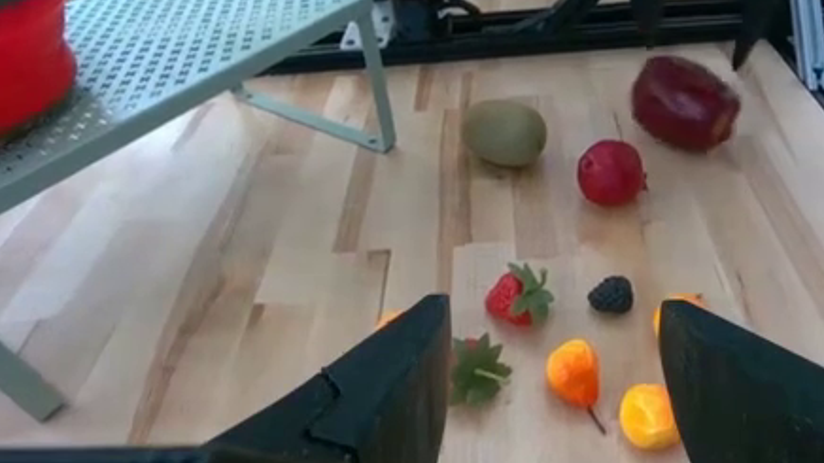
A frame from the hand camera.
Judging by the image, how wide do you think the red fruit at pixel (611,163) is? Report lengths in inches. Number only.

1.8

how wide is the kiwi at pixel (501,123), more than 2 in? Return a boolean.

true

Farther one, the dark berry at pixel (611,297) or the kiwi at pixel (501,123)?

kiwi

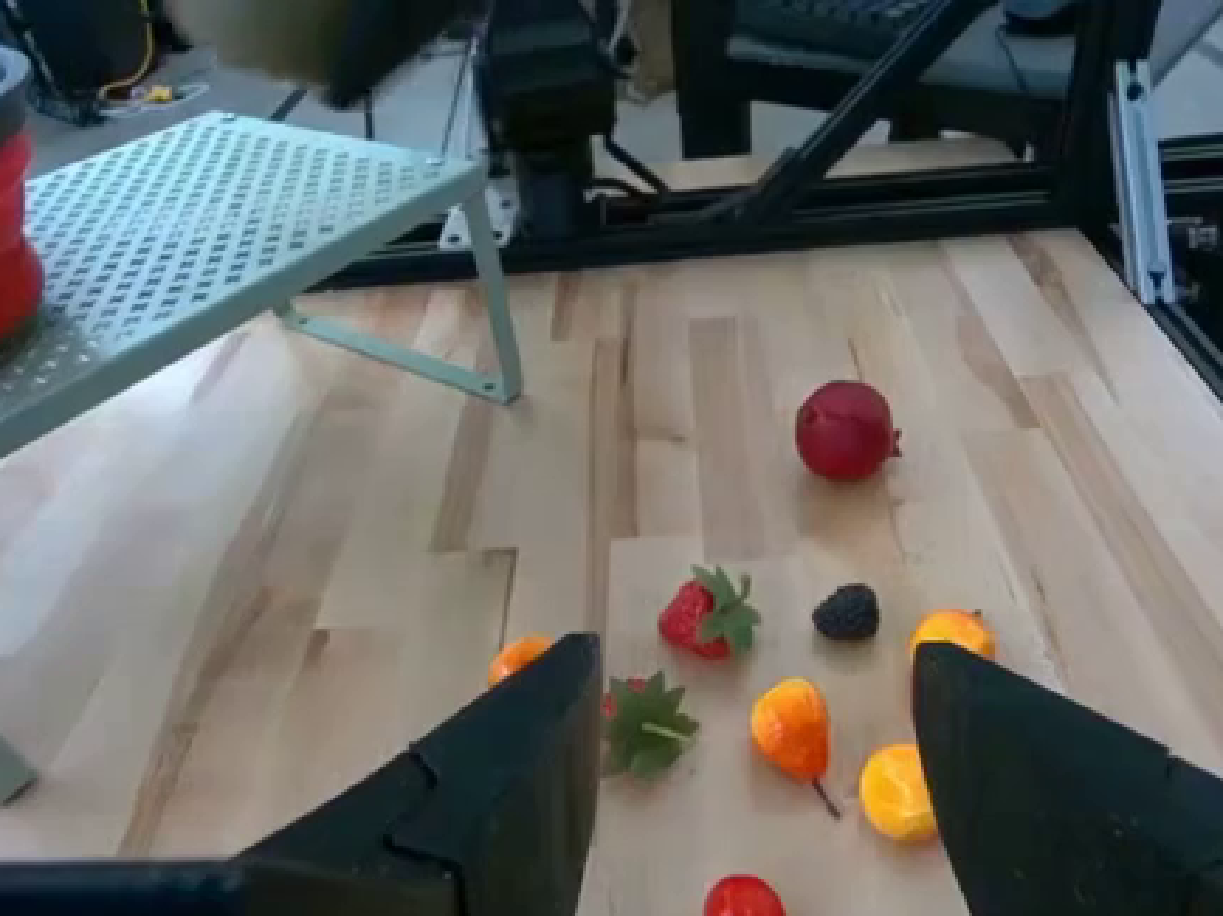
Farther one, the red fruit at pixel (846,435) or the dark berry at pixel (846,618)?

red fruit

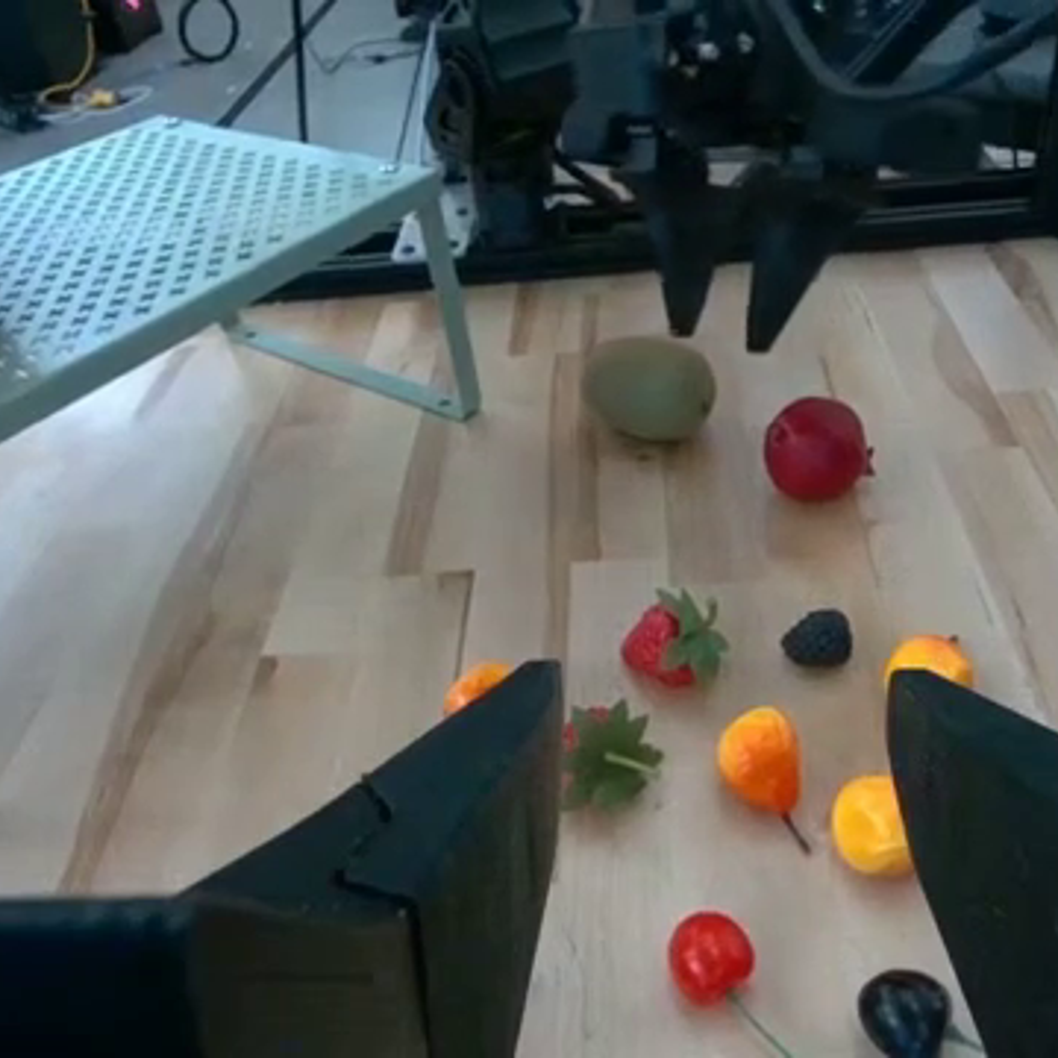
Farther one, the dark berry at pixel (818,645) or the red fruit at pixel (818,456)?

red fruit

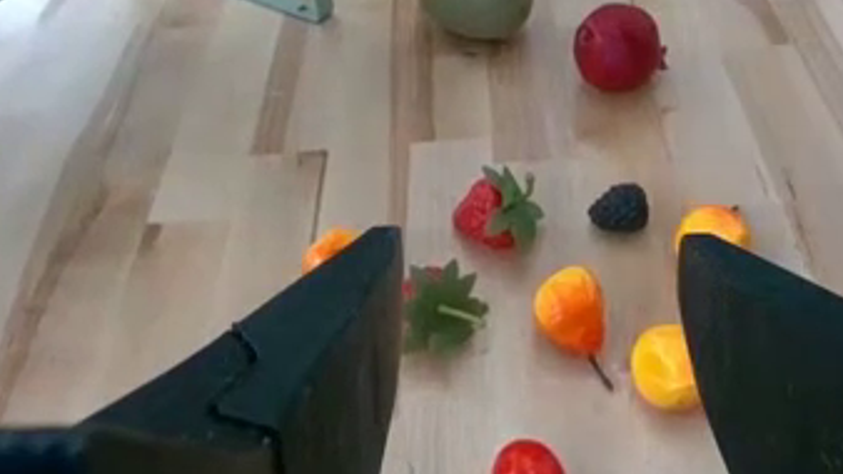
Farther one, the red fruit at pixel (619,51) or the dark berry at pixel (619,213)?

red fruit

